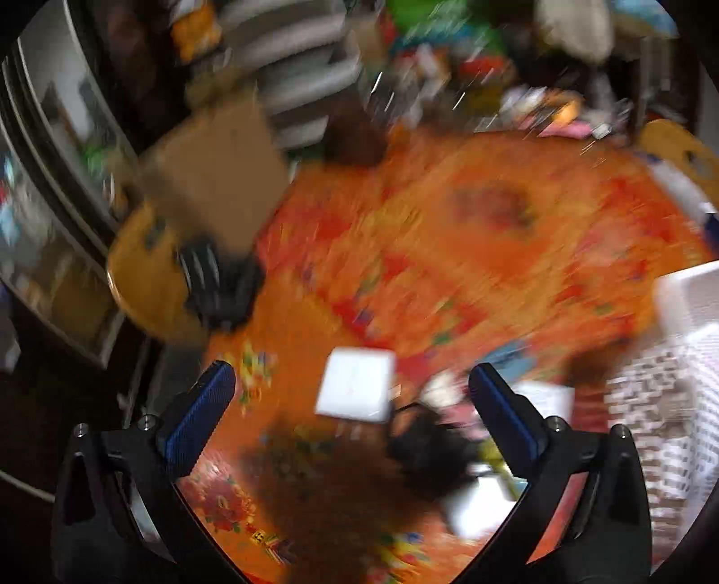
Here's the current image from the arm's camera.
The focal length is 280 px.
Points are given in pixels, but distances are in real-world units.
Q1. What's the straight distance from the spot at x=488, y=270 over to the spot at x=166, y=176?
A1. 385 mm

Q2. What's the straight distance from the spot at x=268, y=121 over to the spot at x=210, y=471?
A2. 600 mm

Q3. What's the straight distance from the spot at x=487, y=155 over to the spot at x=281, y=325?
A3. 426 mm

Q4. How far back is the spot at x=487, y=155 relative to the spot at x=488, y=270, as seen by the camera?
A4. 128 mm

